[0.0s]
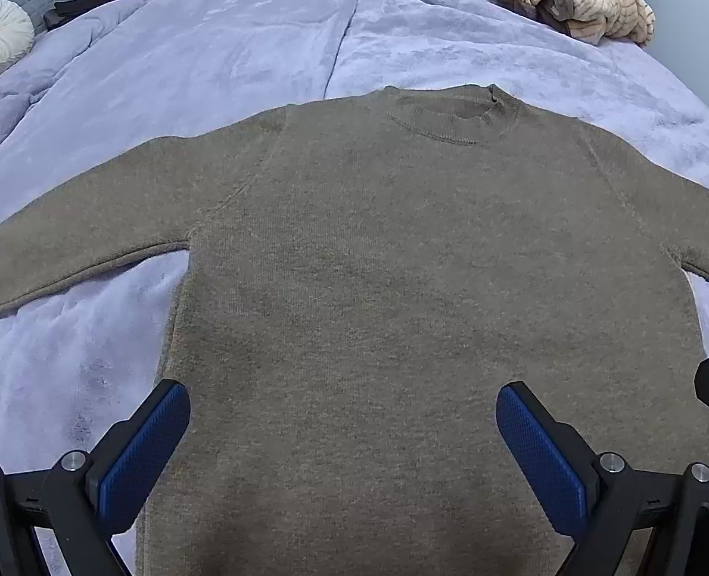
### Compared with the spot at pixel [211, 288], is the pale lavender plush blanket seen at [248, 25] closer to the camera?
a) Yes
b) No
b

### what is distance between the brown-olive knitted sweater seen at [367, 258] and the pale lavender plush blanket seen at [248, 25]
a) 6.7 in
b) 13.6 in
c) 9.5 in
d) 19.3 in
d

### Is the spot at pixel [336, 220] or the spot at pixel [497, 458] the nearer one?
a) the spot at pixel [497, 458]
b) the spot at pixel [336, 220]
a

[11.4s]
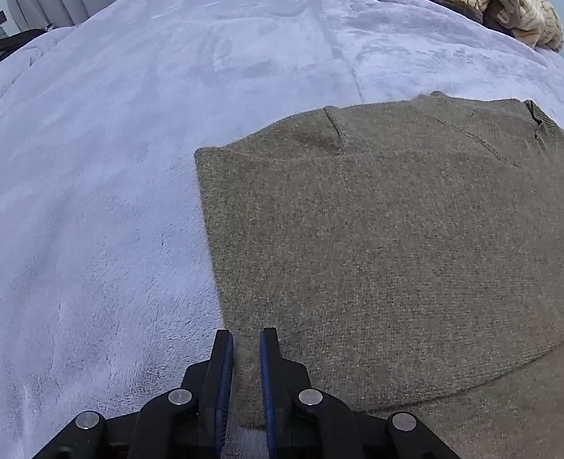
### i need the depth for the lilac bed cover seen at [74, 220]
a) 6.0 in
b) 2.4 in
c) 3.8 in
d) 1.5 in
a

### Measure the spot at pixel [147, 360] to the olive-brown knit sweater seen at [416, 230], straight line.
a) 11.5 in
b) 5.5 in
b

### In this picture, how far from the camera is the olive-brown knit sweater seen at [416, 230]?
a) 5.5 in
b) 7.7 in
a

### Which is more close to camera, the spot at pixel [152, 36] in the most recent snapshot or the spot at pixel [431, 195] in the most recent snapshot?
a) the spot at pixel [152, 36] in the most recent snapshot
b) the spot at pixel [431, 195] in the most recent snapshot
b

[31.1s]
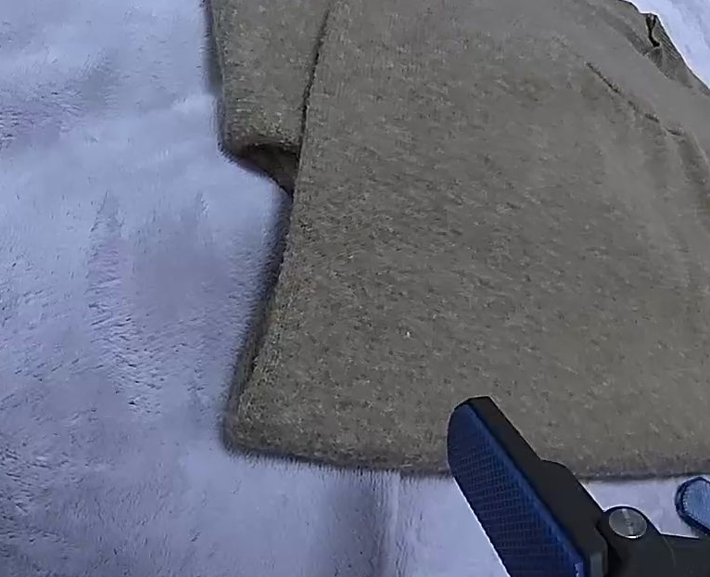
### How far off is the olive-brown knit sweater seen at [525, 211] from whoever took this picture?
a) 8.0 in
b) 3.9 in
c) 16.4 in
a

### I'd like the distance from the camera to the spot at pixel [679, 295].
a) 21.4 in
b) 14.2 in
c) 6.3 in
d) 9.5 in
d

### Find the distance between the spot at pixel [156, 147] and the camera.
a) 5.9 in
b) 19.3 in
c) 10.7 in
a

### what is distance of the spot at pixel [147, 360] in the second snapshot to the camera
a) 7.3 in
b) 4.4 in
b

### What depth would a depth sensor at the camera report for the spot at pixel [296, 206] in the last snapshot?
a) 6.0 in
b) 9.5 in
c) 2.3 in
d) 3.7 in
a

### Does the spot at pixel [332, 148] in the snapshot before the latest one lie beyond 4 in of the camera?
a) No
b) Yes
b

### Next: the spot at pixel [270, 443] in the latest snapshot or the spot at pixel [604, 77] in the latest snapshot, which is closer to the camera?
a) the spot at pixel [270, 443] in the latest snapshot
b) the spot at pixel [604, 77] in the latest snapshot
a

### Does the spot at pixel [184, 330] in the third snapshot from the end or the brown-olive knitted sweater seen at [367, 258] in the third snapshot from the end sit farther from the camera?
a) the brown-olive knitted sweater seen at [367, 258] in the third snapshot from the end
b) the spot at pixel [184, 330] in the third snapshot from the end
a

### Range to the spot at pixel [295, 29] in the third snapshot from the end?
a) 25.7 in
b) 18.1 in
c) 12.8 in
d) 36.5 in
b

